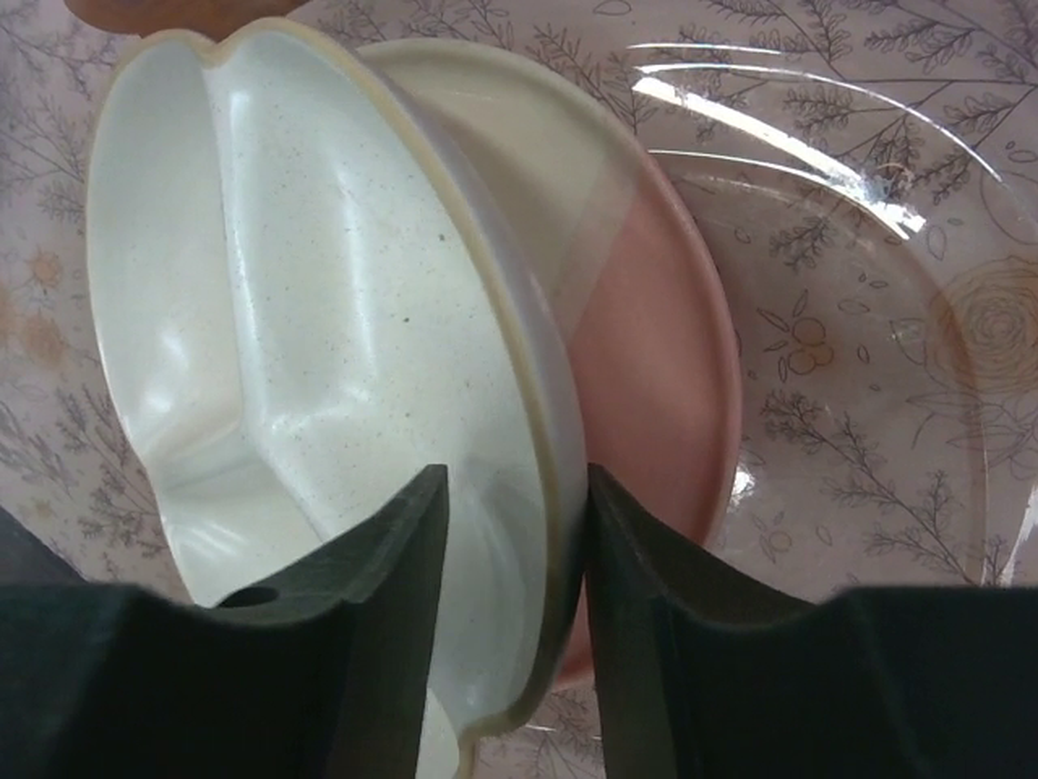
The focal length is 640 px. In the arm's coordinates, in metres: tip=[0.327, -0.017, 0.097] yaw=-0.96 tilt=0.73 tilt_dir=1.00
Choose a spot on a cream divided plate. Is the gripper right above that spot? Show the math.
Cream divided plate: pixel (321, 315)
Spot straight below the gripper: (513, 478)
Error right in the image: about -0.061 m
Error up in the image: about 0.035 m
Image right, in the arm's axes = (cos(yaw), sin(yaw)) = (cos(-0.96), sin(-0.96)) = (0.574, -0.819)
Image up, in the arm's axes = (-sin(yaw), cos(yaw)) = (0.819, 0.574)
Move = error right * image right + error up * image up = -0.061 * (0.574, -0.819) + 0.035 * (0.819, 0.574) = (-0.006, 0.070) m
Goal = tip + move = (0.327, -0.017) + (-0.006, 0.070) = (0.321, 0.053) m
Distance to move = sqrt((-0.006)^2 + 0.070^2) = 0.070 m
Lined up (within 0.02 m)? 0.070 >= 0.02, so no
